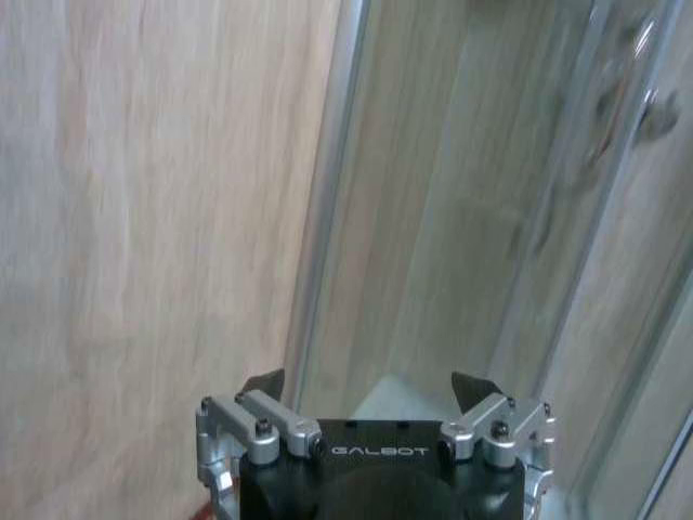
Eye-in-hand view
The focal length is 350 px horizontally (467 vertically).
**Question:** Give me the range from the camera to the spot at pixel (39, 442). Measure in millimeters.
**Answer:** The camera is 348 millimeters from the spot at pixel (39, 442).

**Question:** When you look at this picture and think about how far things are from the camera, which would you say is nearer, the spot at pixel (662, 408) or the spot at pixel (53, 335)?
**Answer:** The nearer one is the spot at pixel (53, 335).

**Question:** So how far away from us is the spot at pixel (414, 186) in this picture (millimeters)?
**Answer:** About 593 millimeters from the camera.

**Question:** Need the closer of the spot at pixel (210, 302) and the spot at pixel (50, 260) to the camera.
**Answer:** Pretty sure it's the spot at pixel (50, 260).

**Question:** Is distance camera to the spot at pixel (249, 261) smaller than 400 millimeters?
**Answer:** no

